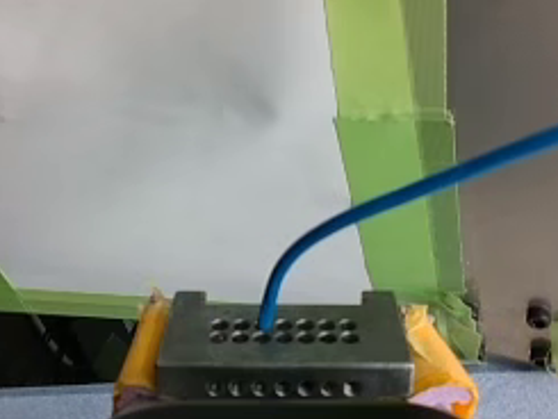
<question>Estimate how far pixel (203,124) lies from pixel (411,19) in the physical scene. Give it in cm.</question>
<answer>10.0 cm</answer>
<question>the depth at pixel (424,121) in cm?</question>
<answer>25.5 cm</answer>
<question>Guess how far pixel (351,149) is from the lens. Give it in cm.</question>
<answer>27.3 cm</answer>
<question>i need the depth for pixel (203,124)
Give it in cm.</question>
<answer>28.9 cm</answer>
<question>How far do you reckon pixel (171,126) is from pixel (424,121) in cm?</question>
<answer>10.9 cm</answer>
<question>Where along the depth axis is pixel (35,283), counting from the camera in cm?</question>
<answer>42.6 cm</answer>
